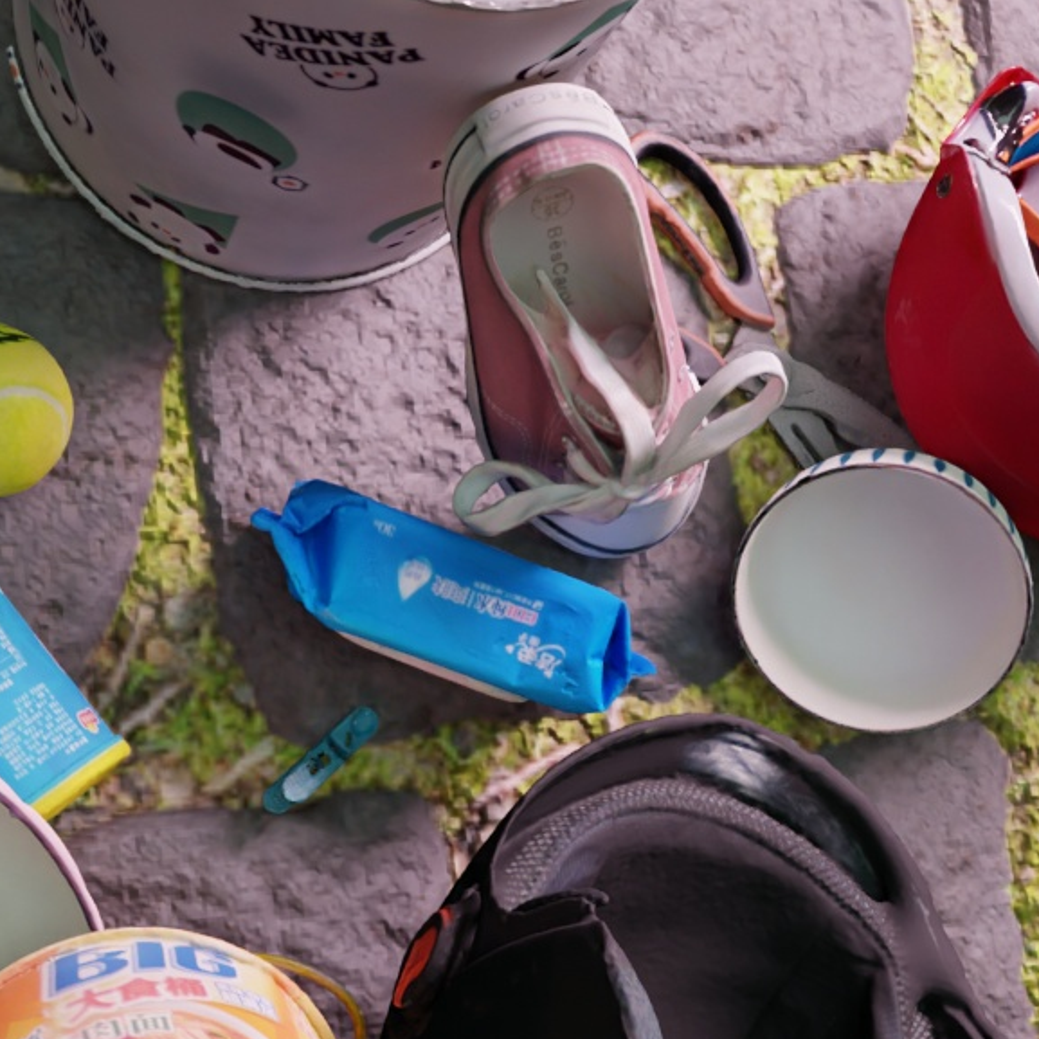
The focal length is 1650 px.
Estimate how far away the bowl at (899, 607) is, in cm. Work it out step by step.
Endpoints: (730, 590), (1033, 590)
Physical size ≈ 12.5 cm
Apparent size = 1033 - 730 = 303 px
Depth = focal length · physical size / apparent size = 1650 · 12.5 / 303 = 68.1 cm
